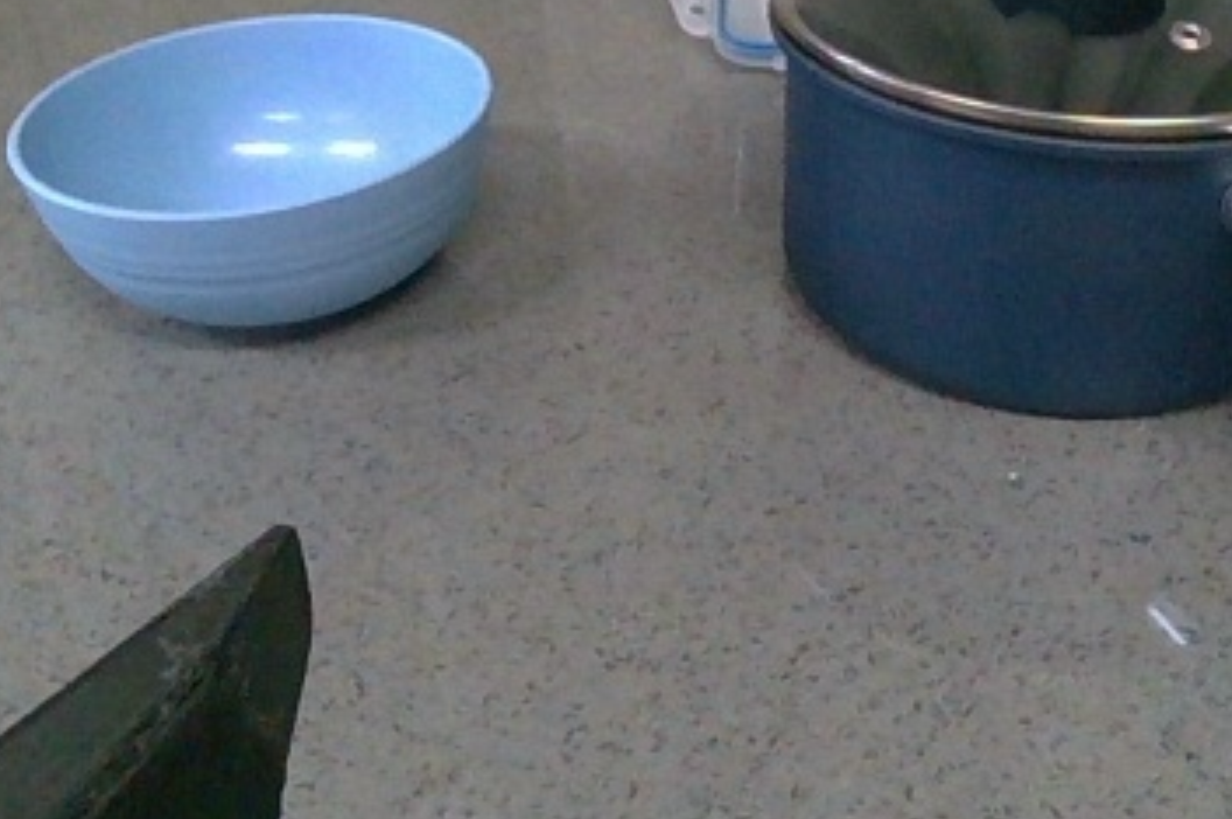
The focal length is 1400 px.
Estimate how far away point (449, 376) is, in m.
0.384
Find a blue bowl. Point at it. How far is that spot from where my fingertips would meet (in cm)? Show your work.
Where the fingertips would meet: pixel (845, 568), depth ≈ 10.0 cm
Blue bowl: pixel (257, 169), depth ≈ 45.5 cm
Forward = object depth − fingertip depth = 45.5 − 10.0 = 35.5 cm
Right of the fingertips ≈ -16.4 cm
Down from the fingertips ≈ -5.0 cm
Straight-line distance = √(forward² + right² + down²) = √(35.5² + (-16.4)² + (-5.0)²) = 39.4 cm
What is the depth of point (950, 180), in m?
0.335
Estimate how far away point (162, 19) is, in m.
0.613
